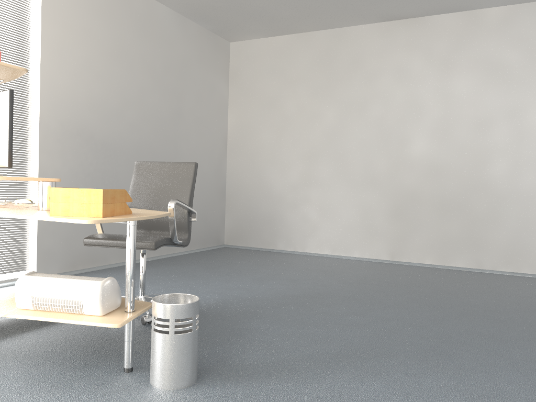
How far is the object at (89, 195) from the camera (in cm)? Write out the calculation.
Edge pixels: (48, 194), (130, 197)
Physical size ≈ 36.5 cm
Apparent size = sqrt((130 - 48)^2 + (197 - 194)^2) = 82 px
Focal length ≈ 460 px
Distance from the camera = focal length * physical size / apparent size = 460 * 36.5 / 82 = 204.8 cm
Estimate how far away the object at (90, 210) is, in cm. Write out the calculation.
Edge pixels: (49, 209), (131, 210)
Physical size ≈ 36.1 cm
Apparent size = sqrt((131 - 49)^2 + (210 - 209)^2) = 82 px
Distance from the camera = focal length * physical size / apparent size = 460 * 36.1 / 82 = 202.5 cm
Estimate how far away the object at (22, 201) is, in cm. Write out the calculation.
Edge pixels: (13, 201), (34, 201)
Physical size ≈ 13.1 cm
Apparent size = 34 - 13 = 21 px
Distance from the camera = focal length * physical size / apparent size = 460 * 13.1 / 21 = 287.0 cm
